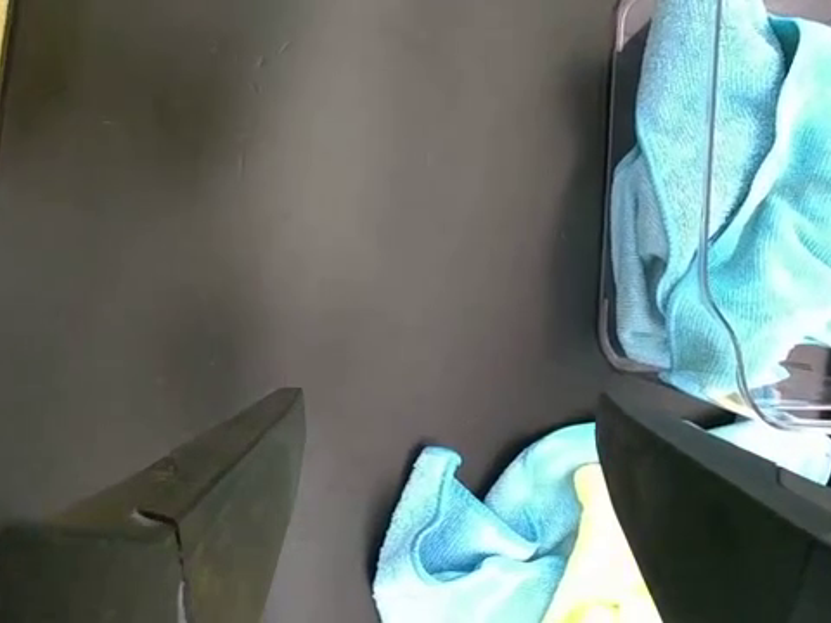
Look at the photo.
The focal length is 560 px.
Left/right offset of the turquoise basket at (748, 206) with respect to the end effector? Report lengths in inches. 6.2 right
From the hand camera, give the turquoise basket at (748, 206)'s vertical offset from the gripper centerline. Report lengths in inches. 0.4 up
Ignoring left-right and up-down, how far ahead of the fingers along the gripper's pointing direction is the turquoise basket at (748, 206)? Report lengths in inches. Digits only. 6.9
